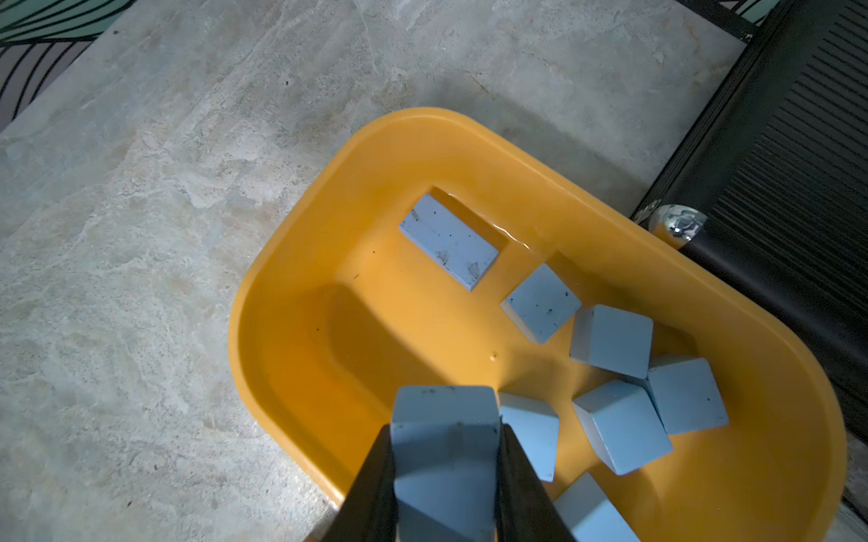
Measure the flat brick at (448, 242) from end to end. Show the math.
Physical span ≈ 5.8 cm
Endpoints: (410, 211), (485, 272)
Apparent span = sqrt((485 - 410)^2 + (272 - 211)^2) = 97 px
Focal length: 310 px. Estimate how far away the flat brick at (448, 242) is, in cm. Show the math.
Depth = focal length * physical span / apparent span = 310 * 5.8 / 97 = 18.5 cm
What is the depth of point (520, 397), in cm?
17.7
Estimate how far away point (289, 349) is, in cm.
17.1
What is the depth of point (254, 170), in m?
0.223
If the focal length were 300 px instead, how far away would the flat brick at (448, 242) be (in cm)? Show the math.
Depth = focal length * physical span / apparent span = 300 * 5.8 / 97 = 17.9 cm
